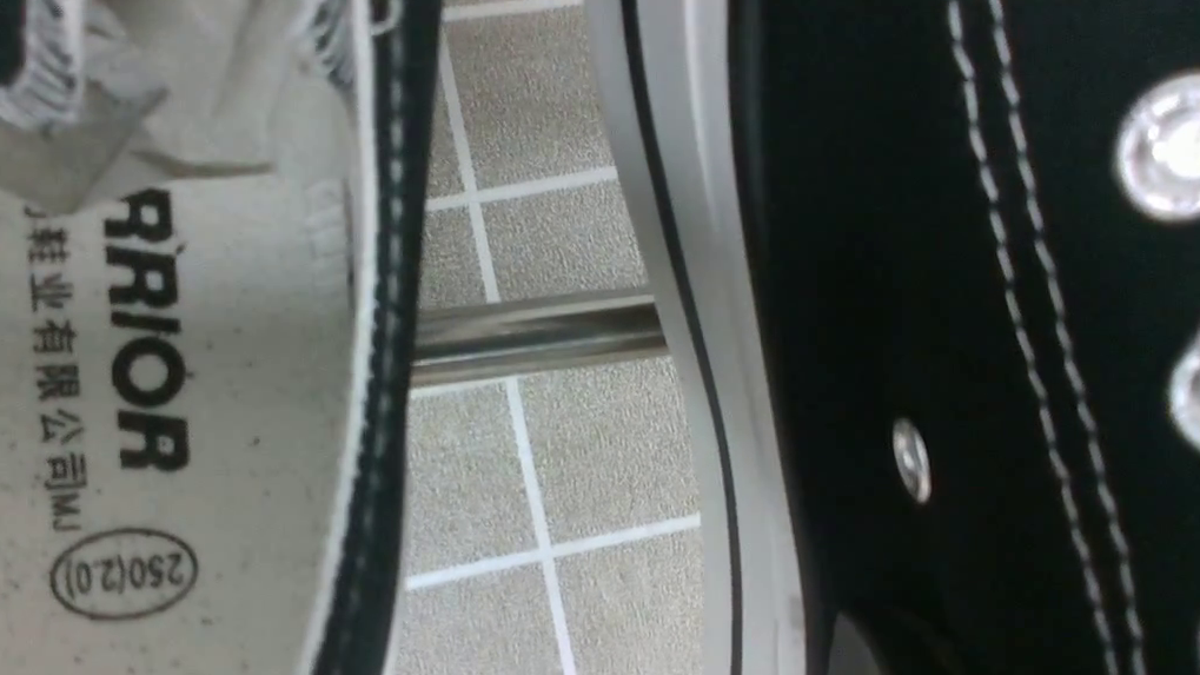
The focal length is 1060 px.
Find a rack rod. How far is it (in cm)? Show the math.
Location: (534, 335)
Opposite edges: (531, 298), (540, 372)
Size in the image = √((540 - 531)² + (372 - 298)²) = 75 px
Actual size ≈ 1.7 cm
Distance = focal length · actual size / size in the image = 1060 · 1.7 / 75 = 24.0 cm
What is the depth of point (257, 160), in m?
0.127
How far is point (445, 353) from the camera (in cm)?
23.0
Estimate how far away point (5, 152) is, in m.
0.123
